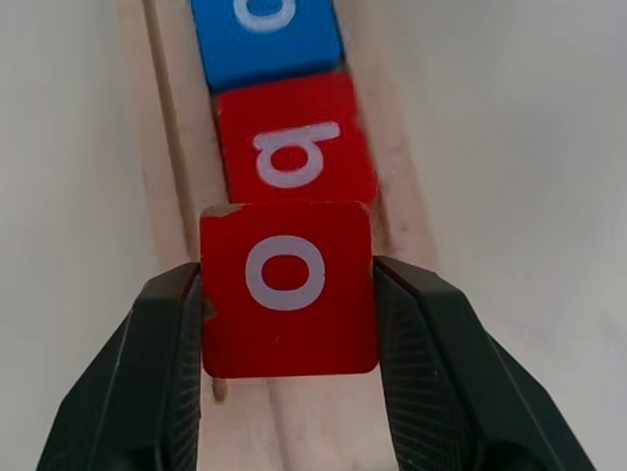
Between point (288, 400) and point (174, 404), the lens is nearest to point (174, 404).
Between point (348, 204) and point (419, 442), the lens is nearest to point (419, 442).
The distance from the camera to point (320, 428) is 11.6 cm.
